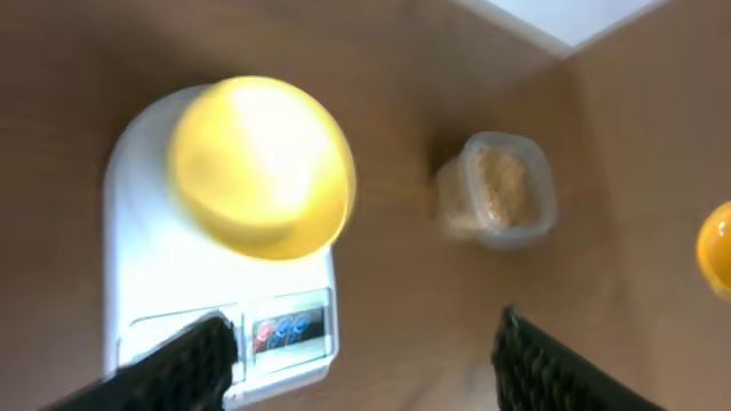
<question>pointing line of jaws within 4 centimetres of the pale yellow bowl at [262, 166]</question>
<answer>No</answer>
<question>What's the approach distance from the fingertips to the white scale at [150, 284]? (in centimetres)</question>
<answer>11.1 centimetres</answer>
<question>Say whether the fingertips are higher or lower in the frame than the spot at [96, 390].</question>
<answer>Higher</answer>
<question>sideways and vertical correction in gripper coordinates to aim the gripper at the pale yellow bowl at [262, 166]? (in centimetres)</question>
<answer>7.7 centimetres to the left / 2.1 centimetres down</answer>
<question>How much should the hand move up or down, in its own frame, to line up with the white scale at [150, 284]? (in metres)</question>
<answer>0.071 metres down</answer>
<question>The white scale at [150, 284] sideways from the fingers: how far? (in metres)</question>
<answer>0.133 metres to the left</answer>
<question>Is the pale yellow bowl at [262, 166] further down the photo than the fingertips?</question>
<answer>No</answer>
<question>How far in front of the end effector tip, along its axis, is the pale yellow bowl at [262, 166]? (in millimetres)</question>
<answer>185 millimetres</answer>
